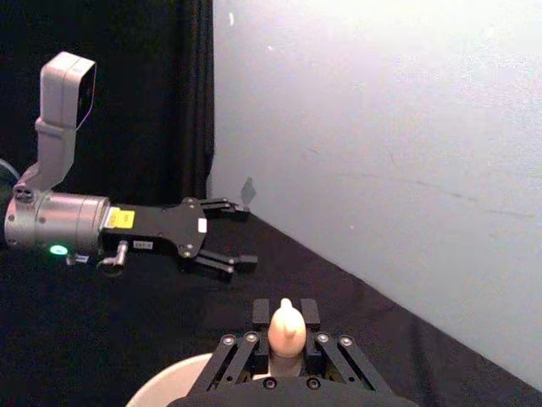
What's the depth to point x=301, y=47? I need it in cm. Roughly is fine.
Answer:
It's about 62 cm away.
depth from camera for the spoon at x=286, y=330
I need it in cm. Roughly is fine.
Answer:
Roughly 13 cm.
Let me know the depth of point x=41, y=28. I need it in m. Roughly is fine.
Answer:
Point x=41, y=28 sits about 0.73 m away.
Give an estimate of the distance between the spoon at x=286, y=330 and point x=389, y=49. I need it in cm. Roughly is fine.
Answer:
About 46 cm apart.
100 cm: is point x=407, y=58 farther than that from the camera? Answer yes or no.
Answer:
no
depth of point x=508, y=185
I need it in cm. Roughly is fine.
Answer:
Roughly 36 cm from the viewpoint.
